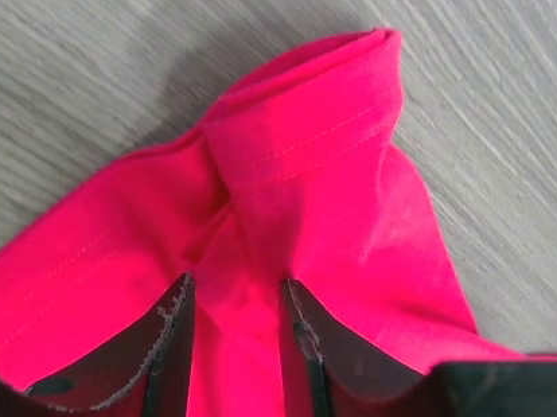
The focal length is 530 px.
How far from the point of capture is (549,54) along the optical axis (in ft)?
0.837

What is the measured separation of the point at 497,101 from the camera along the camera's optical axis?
0.798ft

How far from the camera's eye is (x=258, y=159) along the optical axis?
0.489 feet

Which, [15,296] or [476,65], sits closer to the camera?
[15,296]

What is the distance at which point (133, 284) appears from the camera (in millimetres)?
165

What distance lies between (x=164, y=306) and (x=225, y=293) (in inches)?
1.78

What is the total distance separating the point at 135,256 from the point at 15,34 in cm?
7.1

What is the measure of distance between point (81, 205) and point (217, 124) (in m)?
0.047

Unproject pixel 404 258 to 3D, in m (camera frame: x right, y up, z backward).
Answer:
(0.047, -0.019, -0.200)

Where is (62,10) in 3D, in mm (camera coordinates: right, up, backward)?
(-58, 54, -141)

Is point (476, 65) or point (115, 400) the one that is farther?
point (476, 65)

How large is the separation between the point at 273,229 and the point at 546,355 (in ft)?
0.803

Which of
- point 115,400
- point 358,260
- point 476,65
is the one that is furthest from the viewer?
point 476,65

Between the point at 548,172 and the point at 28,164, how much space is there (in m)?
0.246

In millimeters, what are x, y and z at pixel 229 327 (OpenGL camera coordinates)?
(-16, -38, -169)

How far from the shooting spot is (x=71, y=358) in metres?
0.159

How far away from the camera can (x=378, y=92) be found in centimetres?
16.2

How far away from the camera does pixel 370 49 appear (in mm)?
163

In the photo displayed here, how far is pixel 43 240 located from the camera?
0.149 meters

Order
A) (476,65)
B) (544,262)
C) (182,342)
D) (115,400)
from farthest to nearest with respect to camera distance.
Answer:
1. (544,262)
2. (476,65)
3. (182,342)
4. (115,400)

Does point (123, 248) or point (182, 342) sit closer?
point (182, 342)

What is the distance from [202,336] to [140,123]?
70 millimetres

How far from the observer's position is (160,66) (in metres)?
0.159
